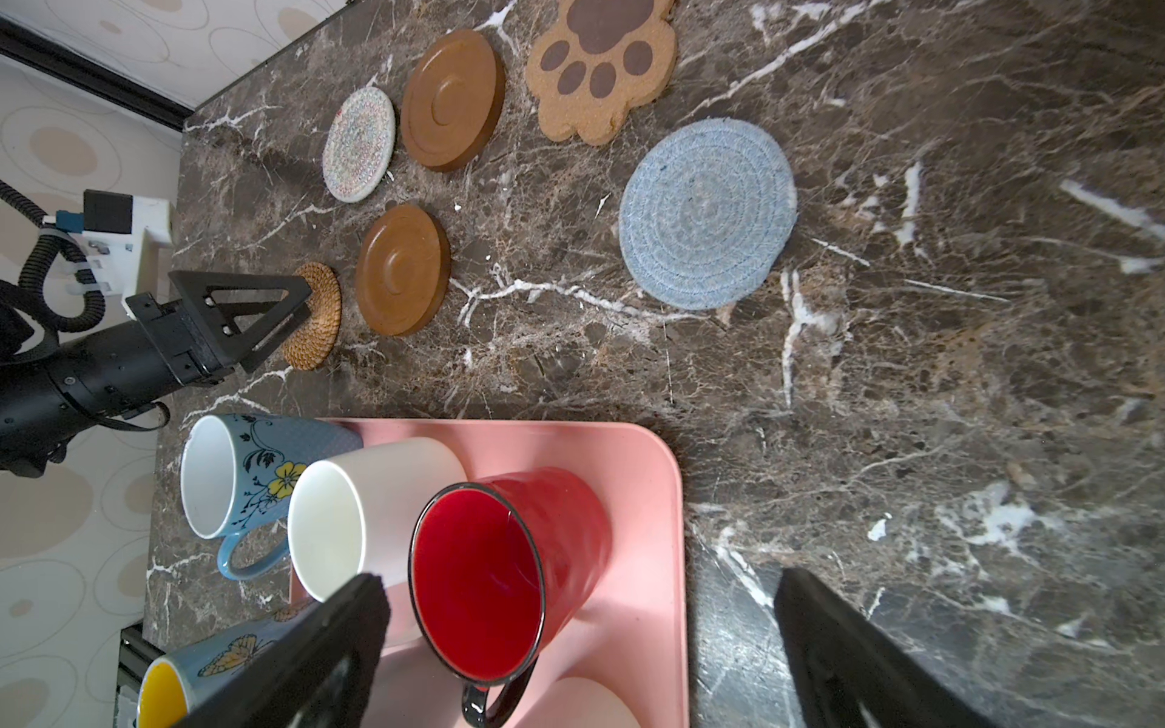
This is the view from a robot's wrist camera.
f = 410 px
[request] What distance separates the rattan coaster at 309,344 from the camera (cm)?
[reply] 42.1 cm
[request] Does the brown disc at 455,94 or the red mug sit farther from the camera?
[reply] the brown disc
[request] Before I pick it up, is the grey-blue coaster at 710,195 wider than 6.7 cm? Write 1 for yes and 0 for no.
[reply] 1
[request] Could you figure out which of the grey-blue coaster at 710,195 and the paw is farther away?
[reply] the paw
